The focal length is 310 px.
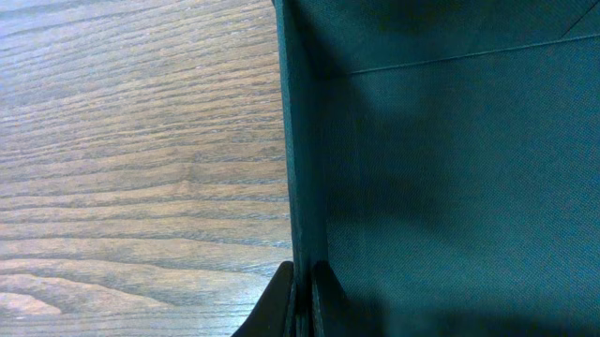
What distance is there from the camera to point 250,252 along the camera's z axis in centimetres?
16.3

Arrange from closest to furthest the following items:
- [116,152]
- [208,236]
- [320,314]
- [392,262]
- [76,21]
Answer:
[320,314], [392,262], [208,236], [116,152], [76,21]

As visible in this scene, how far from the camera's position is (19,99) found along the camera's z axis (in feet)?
0.711

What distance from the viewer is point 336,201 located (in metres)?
0.153

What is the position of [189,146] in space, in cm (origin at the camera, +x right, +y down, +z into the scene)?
(-6.7, -1.4, 18.1)

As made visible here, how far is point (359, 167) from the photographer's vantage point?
0.153 meters

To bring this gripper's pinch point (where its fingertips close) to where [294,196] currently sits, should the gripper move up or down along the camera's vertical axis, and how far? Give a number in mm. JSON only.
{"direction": "up", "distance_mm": 26}

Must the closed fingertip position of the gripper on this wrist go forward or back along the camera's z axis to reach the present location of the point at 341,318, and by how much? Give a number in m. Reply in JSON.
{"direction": "back", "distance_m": 0.036}

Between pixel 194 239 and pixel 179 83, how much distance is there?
96mm

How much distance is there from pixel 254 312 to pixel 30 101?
0.821 feet

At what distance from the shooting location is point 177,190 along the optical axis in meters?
0.178

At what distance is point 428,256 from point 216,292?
11.1 centimetres

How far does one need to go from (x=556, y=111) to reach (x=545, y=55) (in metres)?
0.027

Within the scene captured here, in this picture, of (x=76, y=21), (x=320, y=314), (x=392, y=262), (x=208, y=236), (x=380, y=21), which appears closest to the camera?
(x=320, y=314)

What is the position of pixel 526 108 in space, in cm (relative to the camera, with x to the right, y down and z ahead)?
(10.4, -2.9, 14.1)

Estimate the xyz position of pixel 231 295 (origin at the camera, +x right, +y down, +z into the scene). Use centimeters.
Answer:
(-3.8, 6.7, 16.2)

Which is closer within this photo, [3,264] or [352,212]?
[352,212]

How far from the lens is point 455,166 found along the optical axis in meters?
0.144

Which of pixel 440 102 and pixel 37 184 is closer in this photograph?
pixel 440 102

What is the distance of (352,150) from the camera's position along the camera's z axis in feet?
0.508

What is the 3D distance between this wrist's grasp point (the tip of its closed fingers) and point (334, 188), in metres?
0.066

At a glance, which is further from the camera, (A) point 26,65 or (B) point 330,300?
(A) point 26,65

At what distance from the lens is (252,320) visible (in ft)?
0.195

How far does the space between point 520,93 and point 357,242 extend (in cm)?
10.5

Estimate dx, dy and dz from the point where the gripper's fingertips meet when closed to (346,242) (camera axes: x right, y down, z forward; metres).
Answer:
(0.023, 0.003, 0.055)

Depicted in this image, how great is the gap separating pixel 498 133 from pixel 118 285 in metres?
0.221

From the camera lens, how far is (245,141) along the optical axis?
17.3 centimetres
